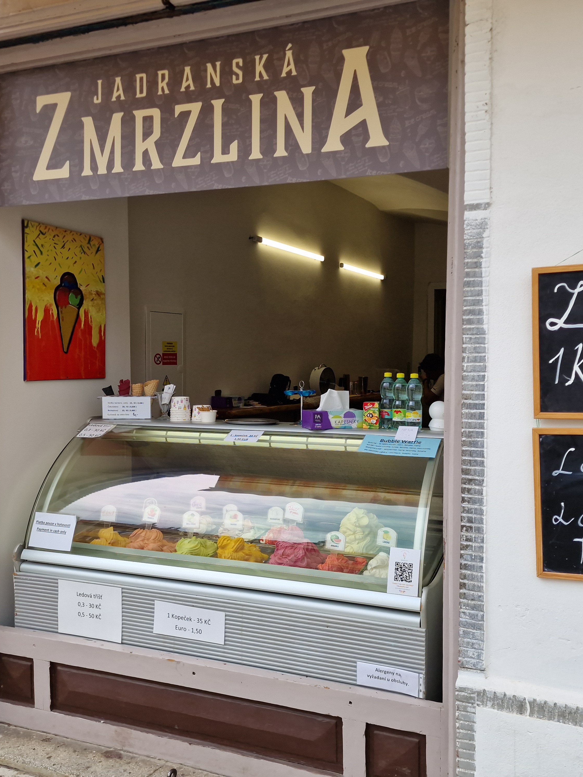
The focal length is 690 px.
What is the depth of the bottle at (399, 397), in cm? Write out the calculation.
Edges: (398, 372), (396, 429)
Physical size ≈ 22.4 cm
Apparent size = √((398 − 396)² + (429 − 372)²) = 57 px
Distance = focal length × physical size / apparent size = 690 × 22.4 / 57 = 271.2 cm
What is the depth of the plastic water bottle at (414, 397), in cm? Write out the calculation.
Edges: (416, 373), (413, 426)
Physical size ≈ 20.7 cm
Apparent size = √((416 − 413)² + (426 − 373)²) = 53 px
Distance = focal length × physical size / apparent size = 690 × 20.7 / 53 = 269.5 cm
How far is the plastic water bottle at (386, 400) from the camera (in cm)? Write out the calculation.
Edges: (388, 372), (386, 429)
Physical size ≈ 22.8 cm
Apparent size = √((388 − 386)² + (429 − 372)²) = 57 px
Distance = focal length × physical size / apparent size = 690 × 22.8 / 57 = 276.0 cm
